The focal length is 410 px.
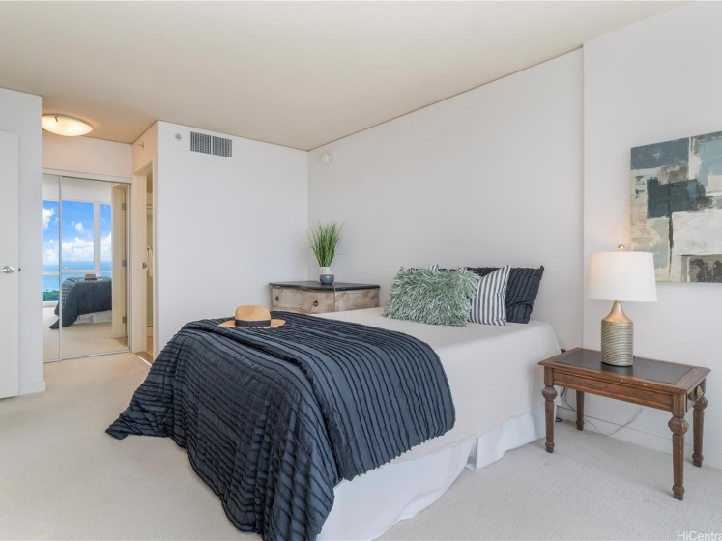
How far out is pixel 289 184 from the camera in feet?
17.0

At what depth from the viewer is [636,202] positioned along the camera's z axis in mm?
2476

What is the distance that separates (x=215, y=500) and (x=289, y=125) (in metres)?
3.58

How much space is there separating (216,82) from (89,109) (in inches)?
58.2

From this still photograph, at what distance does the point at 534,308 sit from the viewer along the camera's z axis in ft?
9.97

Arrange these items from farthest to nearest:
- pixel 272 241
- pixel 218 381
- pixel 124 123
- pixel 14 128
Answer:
1. pixel 272 241
2. pixel 124 123
3. pixel 14 128
4. pixel 218 381

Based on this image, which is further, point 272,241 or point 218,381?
point 272,241

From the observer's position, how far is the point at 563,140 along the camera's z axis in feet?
9.43

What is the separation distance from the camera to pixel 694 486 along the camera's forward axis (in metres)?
2.04

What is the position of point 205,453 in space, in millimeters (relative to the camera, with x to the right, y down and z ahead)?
(-771, 906, 2001)

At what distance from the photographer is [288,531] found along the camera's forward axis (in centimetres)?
137

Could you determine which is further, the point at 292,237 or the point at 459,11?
the point at 292,237

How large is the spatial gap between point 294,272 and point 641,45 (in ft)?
13.2

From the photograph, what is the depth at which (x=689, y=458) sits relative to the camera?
231 cm

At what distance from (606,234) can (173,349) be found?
2.81m

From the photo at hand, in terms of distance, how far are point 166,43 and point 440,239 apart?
2540 mm

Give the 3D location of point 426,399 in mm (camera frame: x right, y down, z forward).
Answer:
(291, 574, 1821)

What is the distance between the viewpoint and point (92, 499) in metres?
1.87

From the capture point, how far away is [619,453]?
2.40 metres

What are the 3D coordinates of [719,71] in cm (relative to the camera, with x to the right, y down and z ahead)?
(192, -107, 222)

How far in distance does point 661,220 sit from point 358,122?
286 cm

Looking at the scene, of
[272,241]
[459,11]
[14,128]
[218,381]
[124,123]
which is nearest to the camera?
[218,381]

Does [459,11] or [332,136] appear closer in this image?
[459,11]
